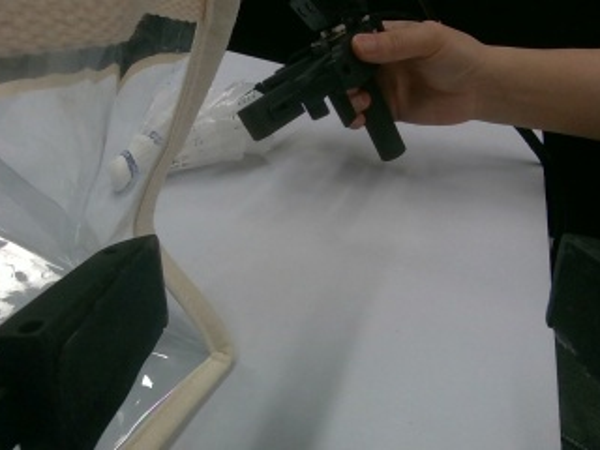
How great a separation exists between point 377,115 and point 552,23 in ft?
1.067

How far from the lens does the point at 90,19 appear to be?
0.066 meters

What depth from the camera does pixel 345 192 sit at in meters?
0.322

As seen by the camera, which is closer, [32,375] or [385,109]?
[32,375]

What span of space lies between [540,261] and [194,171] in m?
0.260

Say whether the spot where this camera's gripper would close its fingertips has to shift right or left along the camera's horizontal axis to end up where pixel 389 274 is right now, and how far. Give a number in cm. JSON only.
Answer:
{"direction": "right", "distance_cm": 4.0}

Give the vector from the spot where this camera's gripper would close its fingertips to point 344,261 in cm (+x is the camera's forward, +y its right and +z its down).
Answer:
(13.6, 1.4, 1.5)

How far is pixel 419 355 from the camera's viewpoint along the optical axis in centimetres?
19.5

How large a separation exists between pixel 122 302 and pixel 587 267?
89 mm

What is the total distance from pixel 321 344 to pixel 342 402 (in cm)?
3.1

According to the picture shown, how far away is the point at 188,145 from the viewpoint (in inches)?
12.14

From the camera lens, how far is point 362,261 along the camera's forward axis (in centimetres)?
25.2

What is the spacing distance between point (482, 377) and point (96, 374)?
17.8 cm

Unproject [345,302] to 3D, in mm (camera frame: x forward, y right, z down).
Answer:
(220, 25, 42)

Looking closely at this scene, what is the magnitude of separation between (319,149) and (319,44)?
0.097m

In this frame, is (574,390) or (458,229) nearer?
(574,390)

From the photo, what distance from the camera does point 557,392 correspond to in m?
0.184

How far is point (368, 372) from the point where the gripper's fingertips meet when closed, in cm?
9.5

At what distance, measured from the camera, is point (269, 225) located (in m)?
0.272

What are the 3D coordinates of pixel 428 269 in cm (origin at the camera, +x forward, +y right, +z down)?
(25.3, 8.1, 2.8)

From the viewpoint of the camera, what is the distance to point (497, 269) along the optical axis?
0.260 meters

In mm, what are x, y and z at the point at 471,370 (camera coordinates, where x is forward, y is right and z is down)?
(191, 82, 69)

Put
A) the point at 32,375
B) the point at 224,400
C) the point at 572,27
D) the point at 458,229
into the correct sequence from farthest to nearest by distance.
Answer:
the point at 572,27
the point at 458,229
the point at 224,400
the point at 32,375

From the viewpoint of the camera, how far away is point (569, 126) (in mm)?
316

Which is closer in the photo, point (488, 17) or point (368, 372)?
point (368, 372)

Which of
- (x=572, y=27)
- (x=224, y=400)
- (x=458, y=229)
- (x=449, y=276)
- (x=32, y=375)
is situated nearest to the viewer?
(x=32, y=375)

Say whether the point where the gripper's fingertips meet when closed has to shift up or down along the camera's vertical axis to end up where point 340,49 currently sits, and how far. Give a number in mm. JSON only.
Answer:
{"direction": "up", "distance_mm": 128}
